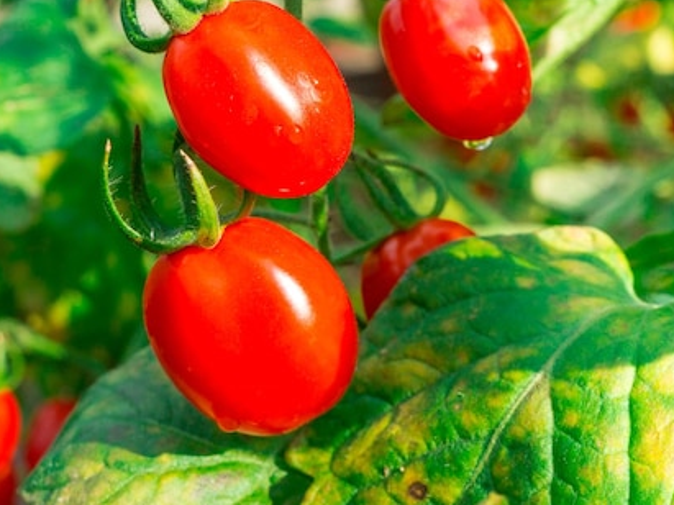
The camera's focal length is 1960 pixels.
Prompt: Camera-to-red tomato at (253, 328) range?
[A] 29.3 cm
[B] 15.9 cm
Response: A

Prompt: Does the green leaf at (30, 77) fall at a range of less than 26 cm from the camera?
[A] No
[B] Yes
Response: A

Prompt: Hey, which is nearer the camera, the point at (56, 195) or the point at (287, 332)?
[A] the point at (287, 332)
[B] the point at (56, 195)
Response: A

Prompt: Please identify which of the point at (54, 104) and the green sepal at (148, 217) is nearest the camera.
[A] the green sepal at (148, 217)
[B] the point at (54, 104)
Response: A

